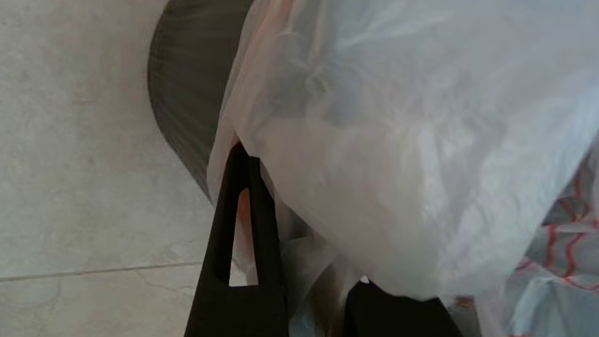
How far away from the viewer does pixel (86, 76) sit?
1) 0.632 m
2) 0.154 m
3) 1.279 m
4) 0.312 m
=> 4) 0.312 m
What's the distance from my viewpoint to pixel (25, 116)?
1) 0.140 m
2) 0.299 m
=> 2) 0.299 m
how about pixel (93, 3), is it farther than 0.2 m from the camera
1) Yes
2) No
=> 1) Yes
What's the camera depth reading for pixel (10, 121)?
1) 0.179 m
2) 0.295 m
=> 2) 0.295 m
